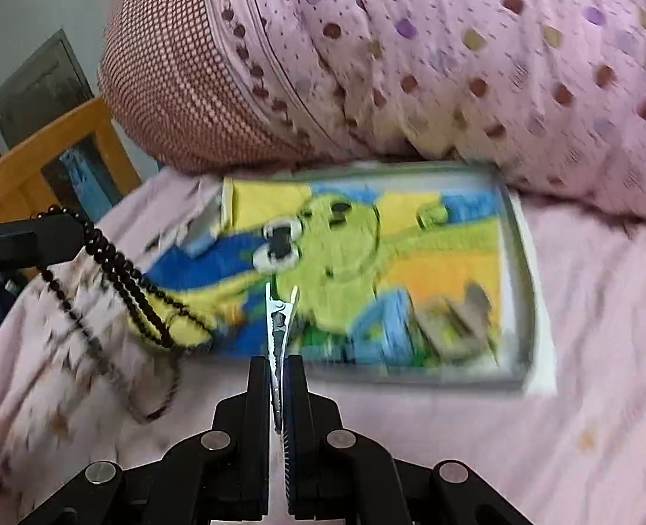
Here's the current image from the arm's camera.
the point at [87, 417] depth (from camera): 27.1 cm
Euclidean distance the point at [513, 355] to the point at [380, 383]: 10.3 cm
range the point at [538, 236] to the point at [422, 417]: 21.8 cm
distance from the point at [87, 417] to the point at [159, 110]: 40.8 cm
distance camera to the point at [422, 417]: 22.9 cm
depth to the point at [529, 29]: 22.2 cm
